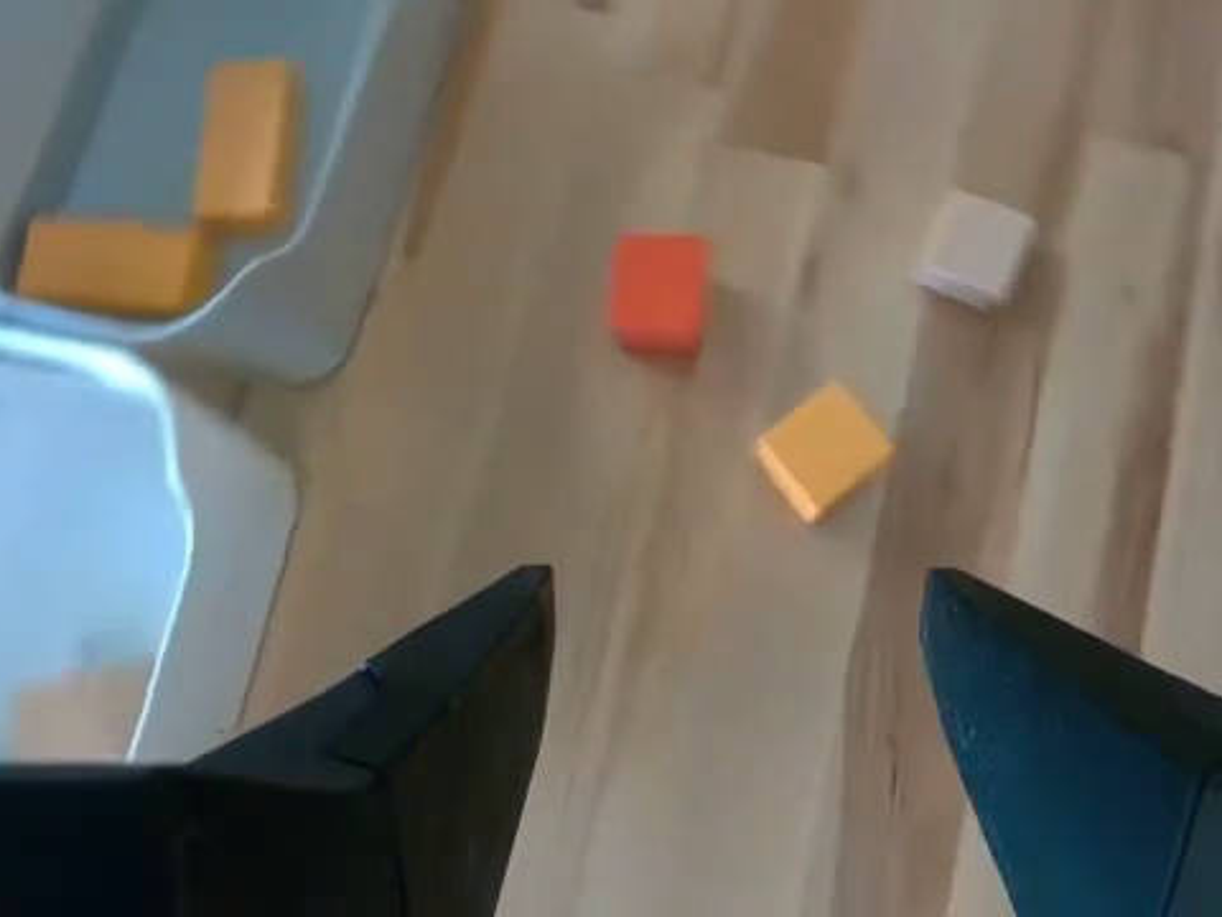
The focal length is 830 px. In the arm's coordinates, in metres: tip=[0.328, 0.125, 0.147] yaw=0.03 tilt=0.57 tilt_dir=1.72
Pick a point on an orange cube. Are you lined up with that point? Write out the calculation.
Orange cube: at (823, 449)
Spot straight below the gripper: (749, 632)
Gap right in the image ≈ 0.023 m
Gap up in the image ≈ 0.053 m
Image right, in the arm's axes = (cos(yaw), sin(yaw)) = (cos(0.03), sin(0.03)) = (1.000, 0.030)
Image up, in the arm's axes = (-sin(yaw), cos(yaw)) = (-0.030, 1.000)
Move = gap right × image right + gap up × image up = 0.023 × (1.000, 0.030) + 0.053 × (-0.030, 1.000) = (0.021, 0.054) m
New position = tip + move = (0.328, 0.125) + (0.021, 0.054) = (0.349, 0.179) m
Length of the move = √(0.021² + 0.054²) = 0.058 m
Lined up (within 0.02 m)? 0.058 ≥ 0.02, so no
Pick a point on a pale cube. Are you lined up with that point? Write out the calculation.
Pale cube: at (976, 248)
Spot straight below the gripper: (749, 632)
Gap right in the image ≈ 0.077 m
Gap up in the image ≈ 0.125 m
Image right, in the arm's axes = (cos(yaw), sin(yaw)) = (cos(0.03), sin(0.03)) = (1.000, 0.030)
Image up, in the arm's axes = (-sin(yaw), cos(yaw)) = (-0.030, 1.000)
Move = gap right × image right + gap up × image up = 0.077 × (1.000, 0.030) + 0.125 × (-0.030, 1.000) = (0.073, 0.127) m
New position = tip + move = (0.328, 0.125) + (0.073, 0.127) = (0.401, 0.252) m
Length of the move = √(0.073² + 0.127²) = 0.146 m
Lined up (within 0.02 m)? 0.146 ≥ 0.02, so no
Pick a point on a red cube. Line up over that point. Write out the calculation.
Red cube: at (660, 289)
Spot straight below the gripper: (749, 632)
Gap right in the image ≈ -0.027 m
Gap up in the image ≈ 0.106 m
Image right, in the arm's axes = (cos(yaw), sin(yaw)) = (cos(0.03), sin(0.03)) = (1.000, 0.030)
Image up, in the arm's axes = (-sin(yaw), cos(yaw)) = (-0.030, 1.000)
Move = gap right × image right + gap up × image up = -0.027 × (1.000, 0.030) + 0.106 × (-0.030, 1.000) = (-0.030, 0.105) m
New position = tip + move = (0.328, 0.125) + (-0.030, 0.105) = (0.298, 0.230) m
Length of the move = √((-0.030)² + 0.105²) = 0.109 m
Already lined up (within 0.02 m)? 0.109 ≥ 0.02, so no
